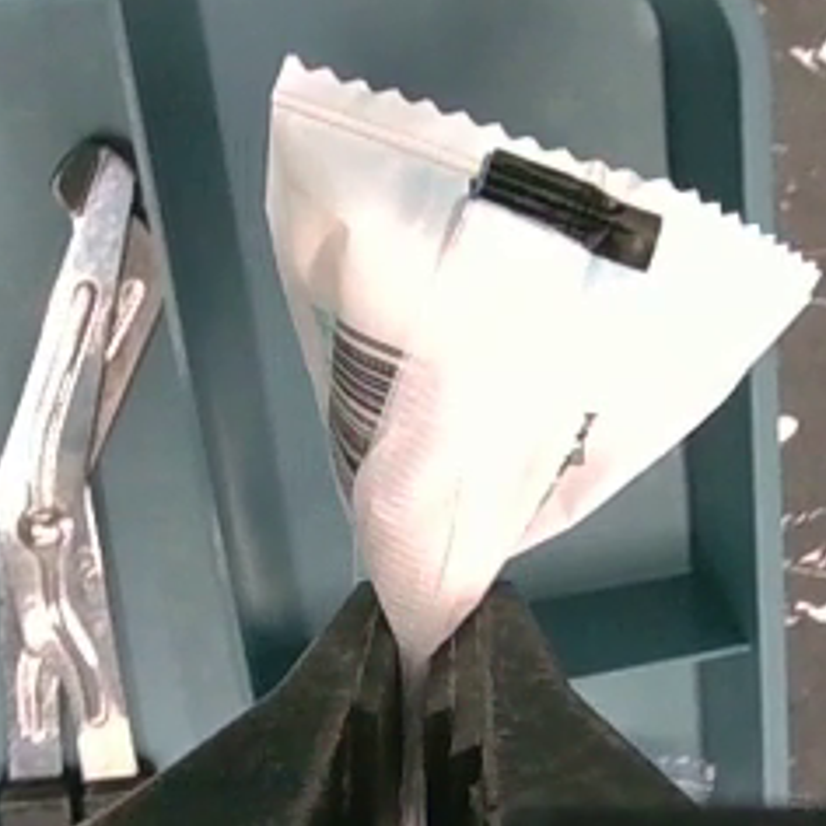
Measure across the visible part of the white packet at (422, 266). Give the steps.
Real size ≈ 4.7 cm
Edges: (273, 104), (623, 485)
Size in the image = sqrt((623 - 273)^2 + (485 - 104)^2) = 517 px
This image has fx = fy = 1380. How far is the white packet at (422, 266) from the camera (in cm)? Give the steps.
Depth = focal length * real size / size in the image = 1380 * 4.7 / 517 = 12.5 cm
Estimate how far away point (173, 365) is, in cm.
20.1
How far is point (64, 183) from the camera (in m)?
0.187
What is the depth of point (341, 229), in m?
0.120
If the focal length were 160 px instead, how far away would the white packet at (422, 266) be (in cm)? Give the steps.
Depth = focal length * real size / size in the image = 160 * 4.7 / 517 = 1.5 cm
